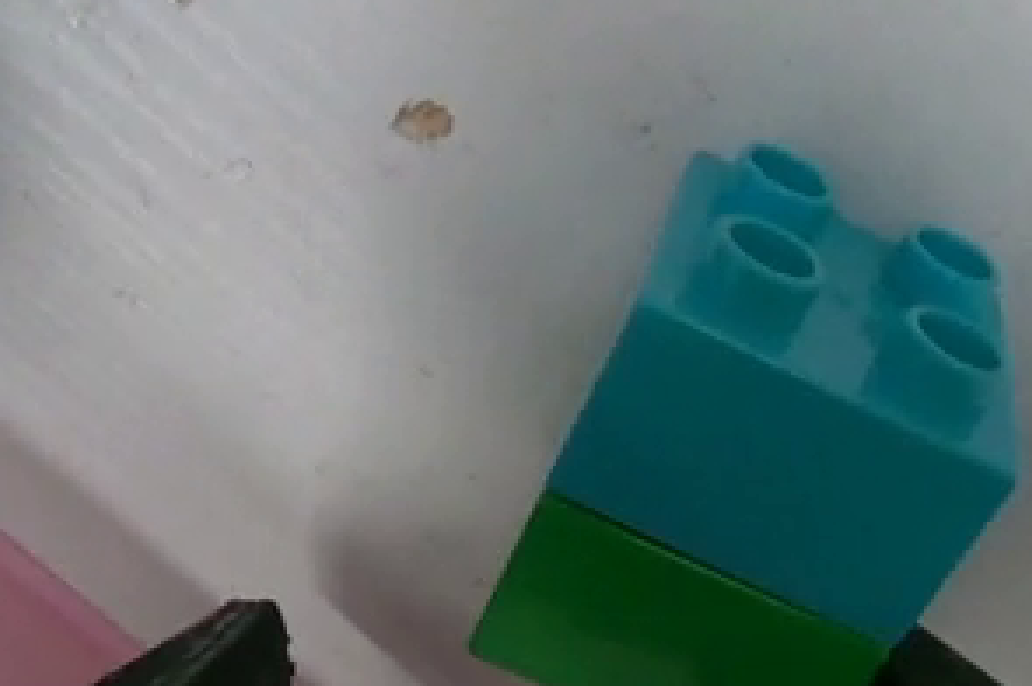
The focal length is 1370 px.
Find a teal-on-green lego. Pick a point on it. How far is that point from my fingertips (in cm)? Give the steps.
Where the fingertips would meet: at (550, 634), depth ≈ 14.9 cm
Teal-on-green lego: at (778, 442), depth ≈ 10.4 cm
Ahead = object depth − fingertip depth = 10.4 − 14.9 = -4.5 cm
Right of the fingertips ≈ 1.9 cm
Down from the fingertips ≈ -1.9 cm
Total distance = √(ahead² + right² + down²) = √((-4.5)² + 1.9² + (-1.9)²) = 5.2 cm
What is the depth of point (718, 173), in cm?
12.1
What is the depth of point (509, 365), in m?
0.140
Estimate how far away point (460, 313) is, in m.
0.138
